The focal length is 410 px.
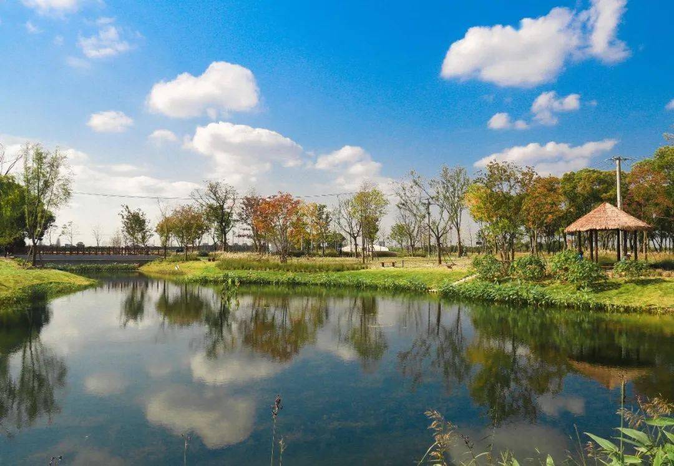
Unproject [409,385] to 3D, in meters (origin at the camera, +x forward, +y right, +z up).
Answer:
(10.14, 1.79, -3.73)

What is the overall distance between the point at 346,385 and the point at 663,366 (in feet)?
28.5

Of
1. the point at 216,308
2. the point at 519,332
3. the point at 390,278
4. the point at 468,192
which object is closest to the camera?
the point at 519,332

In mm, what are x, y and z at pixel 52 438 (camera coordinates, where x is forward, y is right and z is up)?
(7223, -4984, -3587)

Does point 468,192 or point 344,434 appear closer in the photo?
point 344,434

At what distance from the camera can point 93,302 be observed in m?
24.1

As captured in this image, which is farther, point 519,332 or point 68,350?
point 519,332

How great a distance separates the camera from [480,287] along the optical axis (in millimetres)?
25859

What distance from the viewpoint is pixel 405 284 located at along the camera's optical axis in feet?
100

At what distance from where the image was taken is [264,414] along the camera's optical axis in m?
8.27

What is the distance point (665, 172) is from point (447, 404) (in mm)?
35610

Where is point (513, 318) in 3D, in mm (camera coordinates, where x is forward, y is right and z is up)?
(19047, 8134, -3930)

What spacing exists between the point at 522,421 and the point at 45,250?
6728 cm

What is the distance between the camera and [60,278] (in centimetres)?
3034

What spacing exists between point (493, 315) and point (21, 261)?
45687 mm

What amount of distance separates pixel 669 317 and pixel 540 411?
48.0 ft

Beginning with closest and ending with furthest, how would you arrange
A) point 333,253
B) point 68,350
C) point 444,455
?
point 444,455
point 68,350
point 333,253

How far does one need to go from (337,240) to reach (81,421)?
69077mm

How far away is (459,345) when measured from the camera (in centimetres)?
1414

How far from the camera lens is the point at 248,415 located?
820 cm

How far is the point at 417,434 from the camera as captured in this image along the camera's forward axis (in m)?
7.52

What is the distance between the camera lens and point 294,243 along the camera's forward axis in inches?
2472
